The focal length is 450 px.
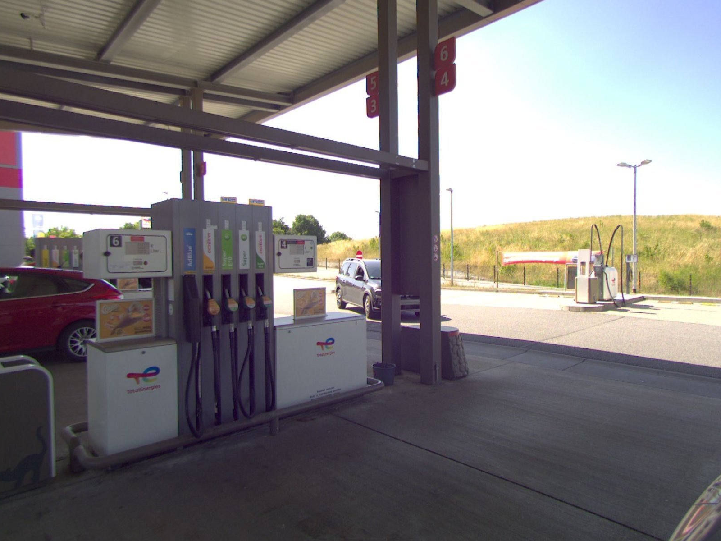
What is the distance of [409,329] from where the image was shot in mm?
6423

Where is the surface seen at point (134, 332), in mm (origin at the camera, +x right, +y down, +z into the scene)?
(-1825, 477, 3641)

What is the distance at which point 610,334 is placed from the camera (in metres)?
9.18

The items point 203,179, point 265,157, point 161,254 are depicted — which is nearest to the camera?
point 161,254

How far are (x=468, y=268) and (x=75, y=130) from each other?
45.0m

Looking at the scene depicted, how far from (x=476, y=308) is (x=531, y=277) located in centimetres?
2730

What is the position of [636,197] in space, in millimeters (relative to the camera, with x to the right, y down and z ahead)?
(10754, -2734, 17305)

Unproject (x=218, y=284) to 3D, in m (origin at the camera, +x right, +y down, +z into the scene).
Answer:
(-1.22, 0.11, 3.86)

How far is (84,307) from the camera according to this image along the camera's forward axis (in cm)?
704

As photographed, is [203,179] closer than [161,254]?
No

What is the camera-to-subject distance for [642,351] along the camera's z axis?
7535 mm

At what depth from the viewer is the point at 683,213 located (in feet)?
185

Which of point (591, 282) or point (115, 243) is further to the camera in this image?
point (591, 282)

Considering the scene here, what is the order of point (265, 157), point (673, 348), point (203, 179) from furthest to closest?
point (203, 179) > point (673, 348) > point (265, 157)

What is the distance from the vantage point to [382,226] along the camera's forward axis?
6.08 metres

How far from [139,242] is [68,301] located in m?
4.51

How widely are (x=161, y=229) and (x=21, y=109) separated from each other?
4.19ft

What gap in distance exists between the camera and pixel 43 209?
9211 mm

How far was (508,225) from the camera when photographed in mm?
59019

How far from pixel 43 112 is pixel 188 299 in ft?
5.71

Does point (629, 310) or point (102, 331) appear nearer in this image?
point (102, 331)

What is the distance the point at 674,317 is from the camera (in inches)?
466

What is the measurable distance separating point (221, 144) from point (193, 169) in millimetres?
6896
